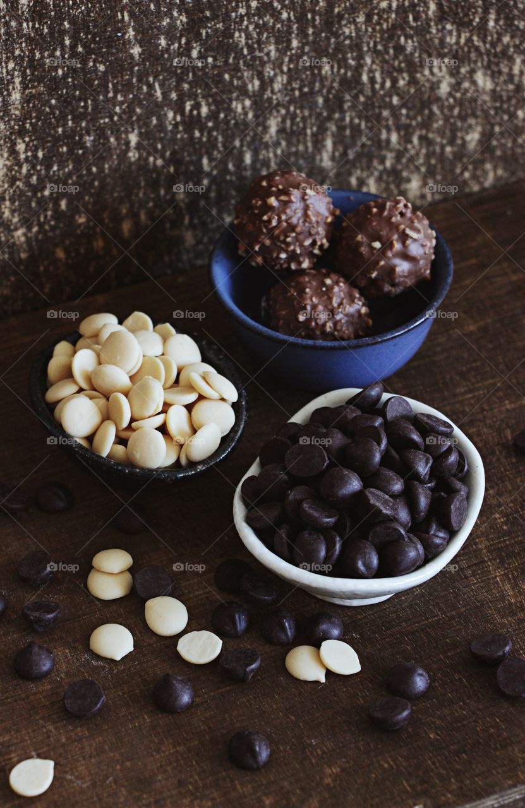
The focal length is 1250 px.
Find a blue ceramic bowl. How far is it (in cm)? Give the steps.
Pixel: (328, 355)
Endpoints: (224, 307), (428, 329)
Apparent span = √((428 − 224)² + (329 − 307)²) = 205 px
True span ≈ 6.6 cm
Distance = focal length × true span / apparent span = 1250 × 6.6 / 205 = 40.2 cm
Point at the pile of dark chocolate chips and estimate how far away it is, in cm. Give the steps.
Pixel: (359, 488)
Endpoints: (247, 507), (467, 469)
Apparent span = √((467 − 247)² + (507 − 469)²) = 223 px
True span ≈ 6.4 cm
Distance = focal length × true span / apparent span = 1250 × 6.4 / 223 = 35.9 cm
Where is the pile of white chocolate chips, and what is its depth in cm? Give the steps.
Pixel: (139, 394)
Endpoints: (52, 358), (230, 429)
Apparent span = √((230 − 52)² + (429 − 358)²) = 192 px
True span ≈ 5.9 cm
Distance = focal length × true span / apparent span = 1250 × 5.9 / 192 = 38.4 cm
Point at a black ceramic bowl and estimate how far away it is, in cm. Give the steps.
Pixel: (132, 470)
Endpoints: (39, 417), (244, 423)
Apparent span = √((244 − 39)² + (423 − 417)²) = 205 px
True span ≈ 6.2 cm
Distance = focal length × true span / apparent span = 1250 × 6.2 / 205 = 37.8 cm
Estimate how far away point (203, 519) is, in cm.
38.3
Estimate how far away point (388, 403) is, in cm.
37.3
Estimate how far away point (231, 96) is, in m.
0.426
